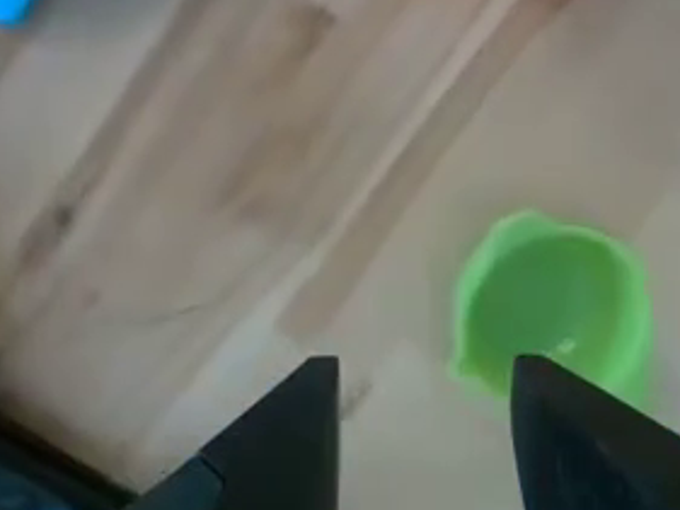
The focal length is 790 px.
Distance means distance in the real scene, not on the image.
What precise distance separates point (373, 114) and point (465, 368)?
0.09 meters

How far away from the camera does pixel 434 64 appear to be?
0.882 feet

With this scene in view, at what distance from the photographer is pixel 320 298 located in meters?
0.28

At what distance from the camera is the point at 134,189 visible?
0.27 meters

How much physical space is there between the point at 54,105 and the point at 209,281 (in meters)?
0.08

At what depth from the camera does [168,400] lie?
286 millimetres

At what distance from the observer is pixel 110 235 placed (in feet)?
0.89

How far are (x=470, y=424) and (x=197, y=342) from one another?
10.8cm

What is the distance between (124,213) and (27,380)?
7.0 centimetres

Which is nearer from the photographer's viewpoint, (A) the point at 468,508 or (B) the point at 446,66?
(B) the point at 446,66

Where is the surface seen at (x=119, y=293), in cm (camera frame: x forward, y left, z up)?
(27.6, 7.7, -1.4)

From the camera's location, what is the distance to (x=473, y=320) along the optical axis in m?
0.26

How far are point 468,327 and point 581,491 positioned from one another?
179 mm

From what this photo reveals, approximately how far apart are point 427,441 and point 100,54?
0.596 ft

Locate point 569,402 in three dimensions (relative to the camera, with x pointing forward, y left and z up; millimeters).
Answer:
(88, -26, -17)

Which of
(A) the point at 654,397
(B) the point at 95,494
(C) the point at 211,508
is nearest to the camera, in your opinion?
(C) the point at 211,508

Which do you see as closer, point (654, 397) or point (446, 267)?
point (446, 267)

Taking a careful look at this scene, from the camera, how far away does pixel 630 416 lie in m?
0.08

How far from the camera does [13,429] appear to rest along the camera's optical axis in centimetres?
28.2

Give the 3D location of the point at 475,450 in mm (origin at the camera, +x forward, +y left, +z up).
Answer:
(303, -53, -76)

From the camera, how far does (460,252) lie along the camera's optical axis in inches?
11.20

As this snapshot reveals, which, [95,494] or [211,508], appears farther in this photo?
[95,494]

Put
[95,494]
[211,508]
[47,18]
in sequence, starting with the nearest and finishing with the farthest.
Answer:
1. [211,508]
2. [47,18]
3. [95,494]
